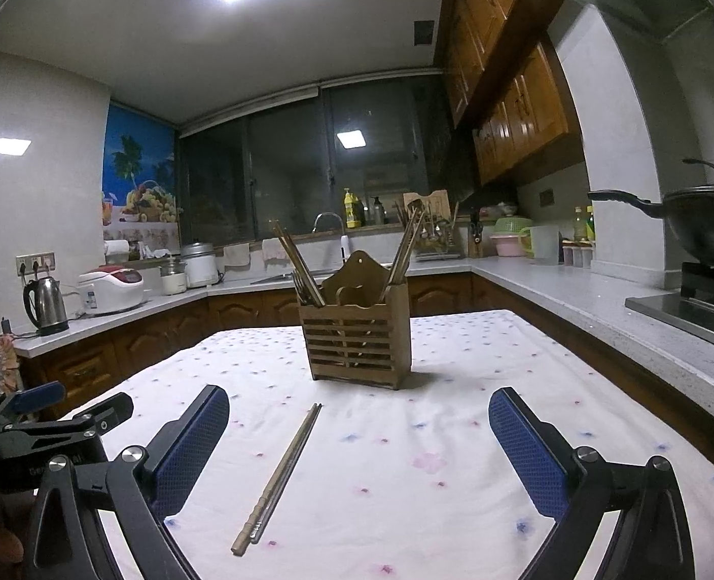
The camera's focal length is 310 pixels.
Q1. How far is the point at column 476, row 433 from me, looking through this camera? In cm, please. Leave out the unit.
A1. 26.8

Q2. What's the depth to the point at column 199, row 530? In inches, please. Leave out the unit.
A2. 6.4

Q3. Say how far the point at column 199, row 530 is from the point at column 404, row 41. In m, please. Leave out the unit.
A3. 2.344

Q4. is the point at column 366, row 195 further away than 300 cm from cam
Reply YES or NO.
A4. NO

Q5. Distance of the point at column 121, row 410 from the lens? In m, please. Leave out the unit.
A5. 0.147

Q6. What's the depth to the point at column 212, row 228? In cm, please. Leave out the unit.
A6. 233.9

